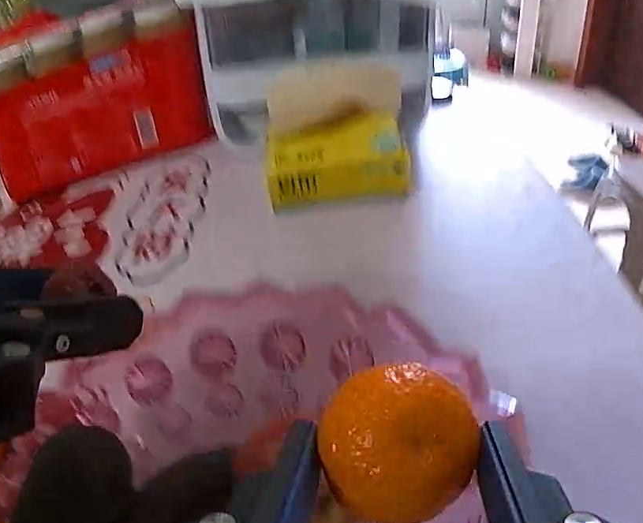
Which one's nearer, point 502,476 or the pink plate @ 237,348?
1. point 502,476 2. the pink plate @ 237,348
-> 1
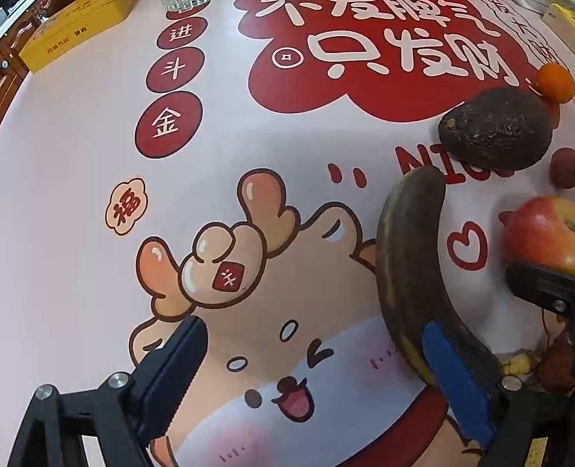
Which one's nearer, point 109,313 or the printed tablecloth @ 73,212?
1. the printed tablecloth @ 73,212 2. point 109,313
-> 2
